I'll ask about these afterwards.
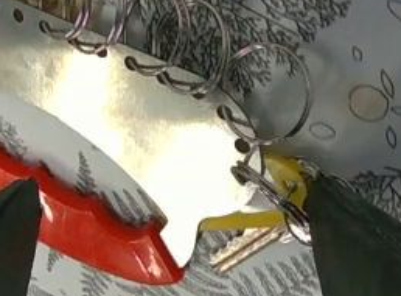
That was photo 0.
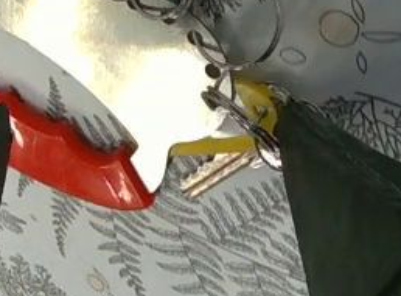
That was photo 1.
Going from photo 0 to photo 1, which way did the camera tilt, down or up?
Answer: Down
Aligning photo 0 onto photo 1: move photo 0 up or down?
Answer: Up
